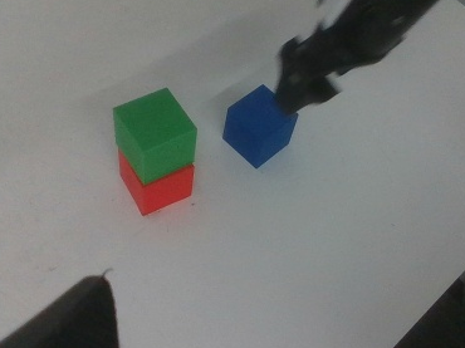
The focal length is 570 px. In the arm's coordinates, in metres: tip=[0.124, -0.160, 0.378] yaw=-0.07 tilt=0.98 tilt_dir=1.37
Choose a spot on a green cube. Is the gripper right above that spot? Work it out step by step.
Green cube: at (156, 130)
Going straight down, the gripper lands: below the image
Gap right in the image ~ -0.049 m
Gap up in the image ~ 0.233 m
Image right, in the arm's axes = (cos(yaw), sin(yaw)) = (cos(-0.07), sin(-0.07)) = (0.998, -0.070)
Image up, in the arm's axes = (-sin(yaw), cos(yaw)) = (0.070, 0.998)
Move = gap right * image right + gap up * image up = -0.049 * (0.998, -0.070) + 0.233 * (0.070, 0.998) = (-0.033, 0.236) m
Goal = tip + move = (0.124, -0.160) + (-0.033, 0.236) = (0.091, 0.076) m
Distance to move = sqrt((-0.033)**2 + 0.236**2) = 0.238 m
Lined up (within 0.02 m)? 0.238 >= 0.02, so no
